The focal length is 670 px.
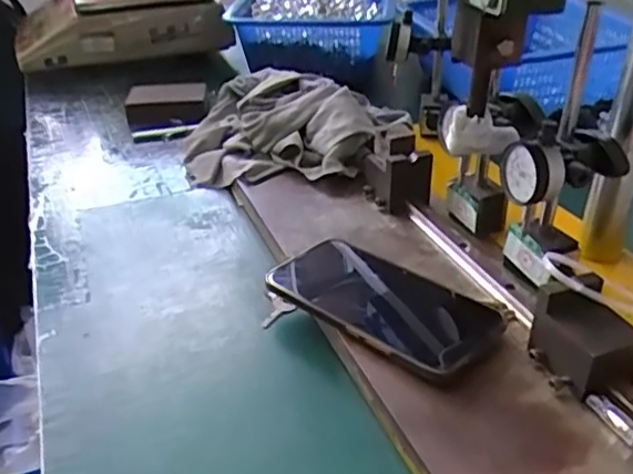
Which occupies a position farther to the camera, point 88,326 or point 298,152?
point 298,152

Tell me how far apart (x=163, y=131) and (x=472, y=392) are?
531 millimetres

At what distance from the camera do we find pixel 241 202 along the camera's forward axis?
64.9cm

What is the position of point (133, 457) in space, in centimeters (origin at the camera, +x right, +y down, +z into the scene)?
(-10.8, 13.0, 39.5)

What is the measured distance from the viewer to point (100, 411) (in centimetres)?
42.2

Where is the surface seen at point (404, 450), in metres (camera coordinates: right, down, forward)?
(0.049, 0.120, 0.376)

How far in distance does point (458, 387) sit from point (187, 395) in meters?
0.173

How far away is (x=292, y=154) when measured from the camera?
2.168 feet

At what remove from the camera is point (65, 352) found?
0.477m

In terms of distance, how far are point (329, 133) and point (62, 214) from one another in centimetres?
27.6

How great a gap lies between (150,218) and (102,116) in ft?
1.081

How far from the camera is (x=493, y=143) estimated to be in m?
0.432

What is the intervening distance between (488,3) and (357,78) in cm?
55.0

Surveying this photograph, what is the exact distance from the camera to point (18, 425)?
1241mm

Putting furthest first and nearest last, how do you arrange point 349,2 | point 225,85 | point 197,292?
1. point 349,2
2. point 225,85
3. point 197,292

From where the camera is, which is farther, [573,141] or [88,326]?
[88,326]

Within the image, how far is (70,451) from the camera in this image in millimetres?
390

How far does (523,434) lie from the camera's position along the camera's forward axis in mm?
365

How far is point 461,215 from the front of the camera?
0.554 m

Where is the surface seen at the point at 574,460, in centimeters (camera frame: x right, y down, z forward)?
(13.5, 11.7, 35.0)

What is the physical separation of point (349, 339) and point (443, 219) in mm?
187

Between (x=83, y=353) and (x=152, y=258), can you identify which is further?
(x=152, y=258)

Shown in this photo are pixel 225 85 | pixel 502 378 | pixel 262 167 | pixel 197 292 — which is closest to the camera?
pixel 502 378
